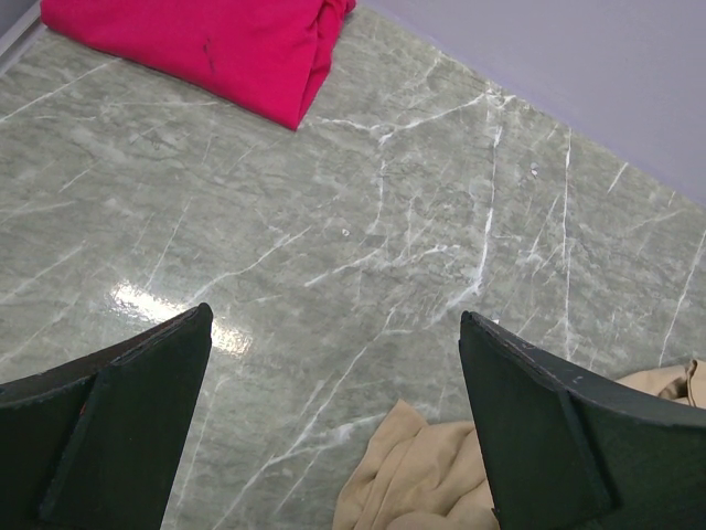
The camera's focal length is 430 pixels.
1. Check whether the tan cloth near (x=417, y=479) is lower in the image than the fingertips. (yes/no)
Yes.
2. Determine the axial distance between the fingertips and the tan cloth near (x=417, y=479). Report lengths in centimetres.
0.9 centimetres.
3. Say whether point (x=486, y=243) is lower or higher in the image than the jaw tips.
Higher.
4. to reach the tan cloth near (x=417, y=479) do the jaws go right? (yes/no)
Yes.
